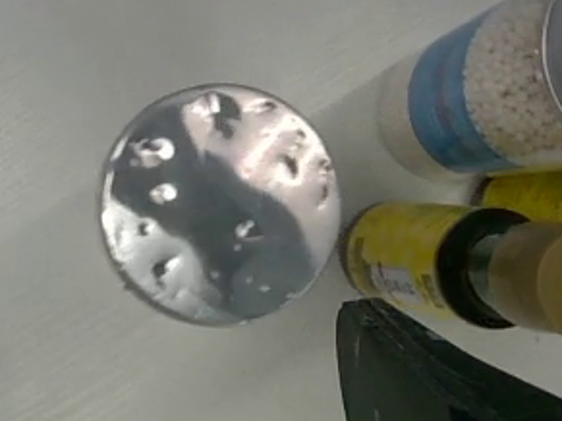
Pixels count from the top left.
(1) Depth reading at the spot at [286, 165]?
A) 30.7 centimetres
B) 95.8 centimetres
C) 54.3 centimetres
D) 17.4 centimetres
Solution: D) 17.4 centimetres
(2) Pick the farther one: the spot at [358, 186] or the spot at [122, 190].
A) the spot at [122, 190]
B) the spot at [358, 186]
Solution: B) the spot at [358, 186]
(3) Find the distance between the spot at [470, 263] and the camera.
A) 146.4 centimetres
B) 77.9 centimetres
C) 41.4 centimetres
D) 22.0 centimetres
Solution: D) 22.0 centimetres
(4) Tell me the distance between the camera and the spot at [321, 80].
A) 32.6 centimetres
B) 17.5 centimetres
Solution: A) 32.6 centimetres
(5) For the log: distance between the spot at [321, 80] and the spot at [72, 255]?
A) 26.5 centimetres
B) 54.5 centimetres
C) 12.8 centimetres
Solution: C) 12.8 centimetres
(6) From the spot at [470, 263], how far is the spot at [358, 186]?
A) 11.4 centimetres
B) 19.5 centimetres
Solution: A) 11.4 centimetres
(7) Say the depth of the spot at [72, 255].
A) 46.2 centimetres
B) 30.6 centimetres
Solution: B) 30.6 centimetres
